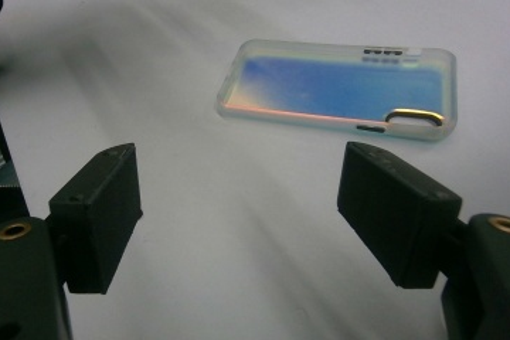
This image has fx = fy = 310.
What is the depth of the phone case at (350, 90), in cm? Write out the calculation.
Actual size ≈ 15.5 cm
Opposite edges: (222, 84), (457, 96)
Size in pixels = √((457 − 222)² + (96 − 84)²) = 235 px
Depth = focal length × actual size / size in pixels = 310 × 15.5 / 235 = 20.4 cm
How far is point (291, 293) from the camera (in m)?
0.147
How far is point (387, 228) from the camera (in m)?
0.085
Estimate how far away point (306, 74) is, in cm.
22.7
